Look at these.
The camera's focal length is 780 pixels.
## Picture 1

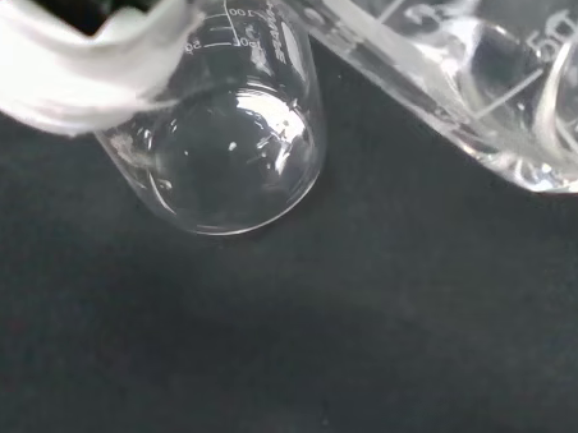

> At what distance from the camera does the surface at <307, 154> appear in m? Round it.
0.24
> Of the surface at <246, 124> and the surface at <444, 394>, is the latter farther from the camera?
No.
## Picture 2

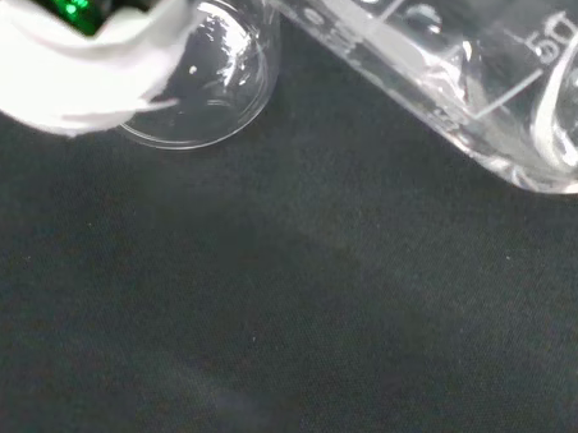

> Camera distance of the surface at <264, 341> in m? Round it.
0.22
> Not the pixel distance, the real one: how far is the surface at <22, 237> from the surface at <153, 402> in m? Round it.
0.06
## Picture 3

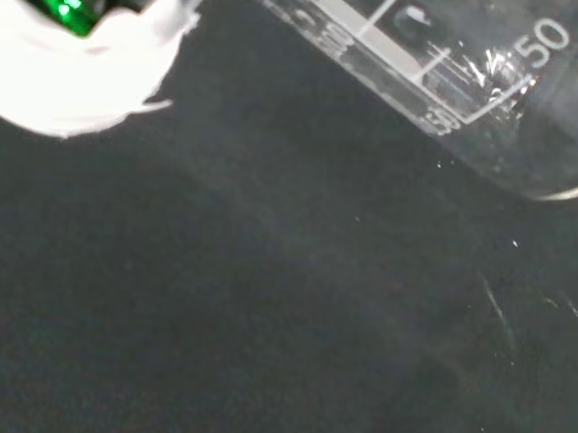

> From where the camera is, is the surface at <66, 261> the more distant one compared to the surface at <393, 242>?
No.
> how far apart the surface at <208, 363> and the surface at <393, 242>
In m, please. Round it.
0.07
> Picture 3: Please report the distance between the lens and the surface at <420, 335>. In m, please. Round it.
0.26
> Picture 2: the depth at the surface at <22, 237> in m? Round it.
0.23
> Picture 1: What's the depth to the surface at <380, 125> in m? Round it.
0.25
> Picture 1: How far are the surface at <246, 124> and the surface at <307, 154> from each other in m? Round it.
0.02
